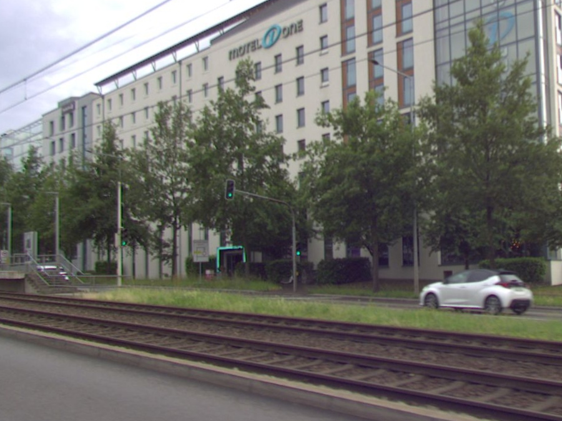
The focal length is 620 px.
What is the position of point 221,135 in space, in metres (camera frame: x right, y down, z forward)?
(-3.78, -4.82, 43.22)

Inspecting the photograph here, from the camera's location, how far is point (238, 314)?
19020mm

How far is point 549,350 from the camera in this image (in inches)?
397

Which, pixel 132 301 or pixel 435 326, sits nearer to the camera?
pixel 435 326

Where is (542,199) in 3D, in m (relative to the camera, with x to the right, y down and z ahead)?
(11.68, -0.53, 26.56)

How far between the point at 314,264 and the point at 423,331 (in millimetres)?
38282

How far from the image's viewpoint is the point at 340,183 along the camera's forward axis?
32.0 m

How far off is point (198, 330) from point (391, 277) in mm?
32189

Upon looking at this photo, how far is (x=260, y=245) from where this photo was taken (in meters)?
49.3

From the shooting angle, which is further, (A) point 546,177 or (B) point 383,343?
(A) point 546,177

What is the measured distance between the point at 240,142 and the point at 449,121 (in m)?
19.6

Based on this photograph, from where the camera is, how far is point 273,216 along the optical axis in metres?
44.0

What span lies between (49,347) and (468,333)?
7.81 metres

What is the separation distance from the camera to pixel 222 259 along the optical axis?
58030mm

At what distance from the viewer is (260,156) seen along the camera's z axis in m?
41.2

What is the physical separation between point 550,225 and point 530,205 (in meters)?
3.75

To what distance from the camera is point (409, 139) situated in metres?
30.1

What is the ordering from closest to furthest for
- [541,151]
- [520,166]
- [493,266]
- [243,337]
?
[243,337] → [541,151] → [520,166] → [493,266]

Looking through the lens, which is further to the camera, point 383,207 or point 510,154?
point 383,207

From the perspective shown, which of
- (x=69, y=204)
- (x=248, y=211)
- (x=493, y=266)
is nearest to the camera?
(x=493, y=266)

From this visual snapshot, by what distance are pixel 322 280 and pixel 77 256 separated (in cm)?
4978

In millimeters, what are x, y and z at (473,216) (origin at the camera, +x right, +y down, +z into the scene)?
(11354, 338, 35691)

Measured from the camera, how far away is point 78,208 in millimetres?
59152
